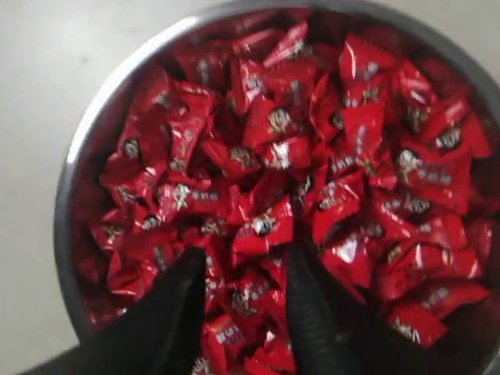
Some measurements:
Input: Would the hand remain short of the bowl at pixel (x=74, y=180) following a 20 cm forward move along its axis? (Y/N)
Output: N
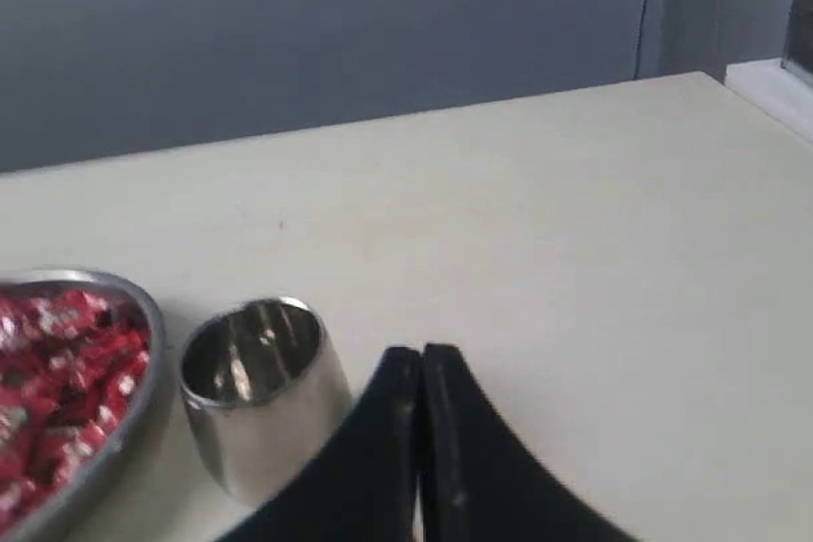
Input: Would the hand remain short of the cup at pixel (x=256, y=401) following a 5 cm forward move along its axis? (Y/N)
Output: Y
